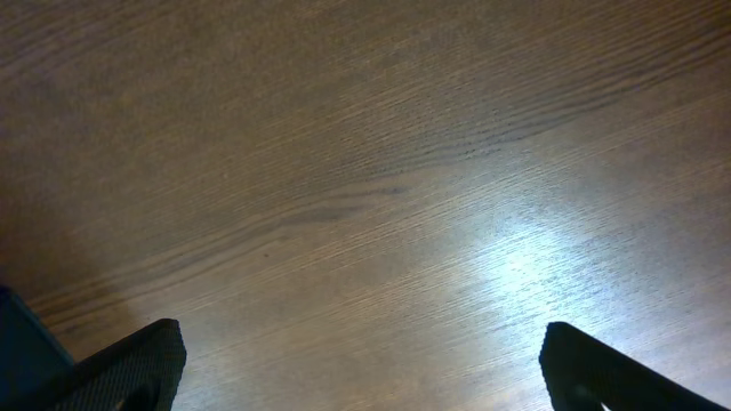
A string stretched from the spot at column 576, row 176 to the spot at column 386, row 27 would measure 7 in.
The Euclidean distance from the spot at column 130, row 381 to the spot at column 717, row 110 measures 15 in.
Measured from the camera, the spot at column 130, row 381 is 3 in away.
